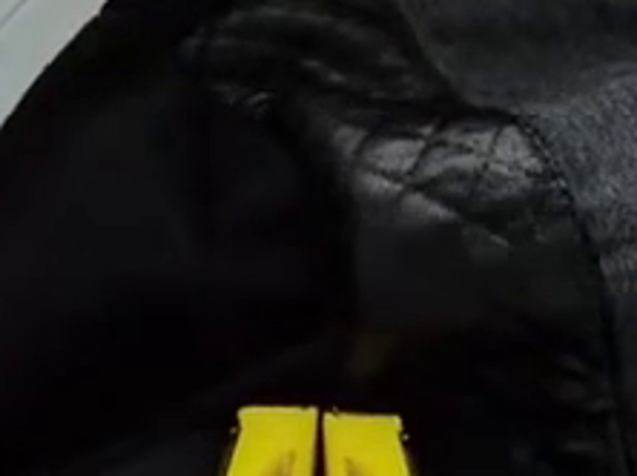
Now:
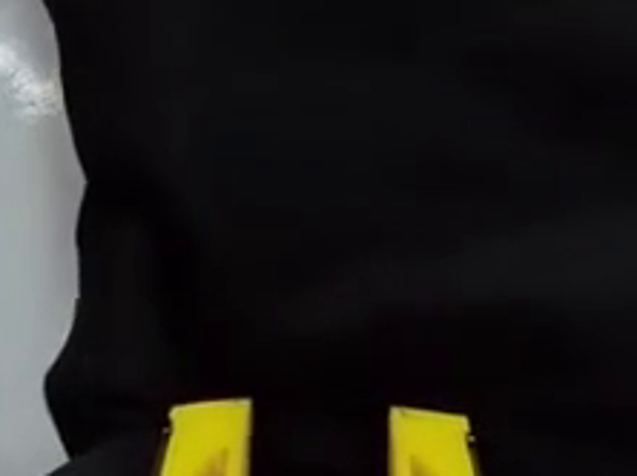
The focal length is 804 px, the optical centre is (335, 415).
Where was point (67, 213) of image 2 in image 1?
out of view
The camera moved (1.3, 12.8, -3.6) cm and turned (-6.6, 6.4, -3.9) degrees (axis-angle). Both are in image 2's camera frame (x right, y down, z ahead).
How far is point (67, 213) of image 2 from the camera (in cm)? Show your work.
Same point in image 1: out of view, so can't triangulate
Depth by eye ~ 21.6 cm
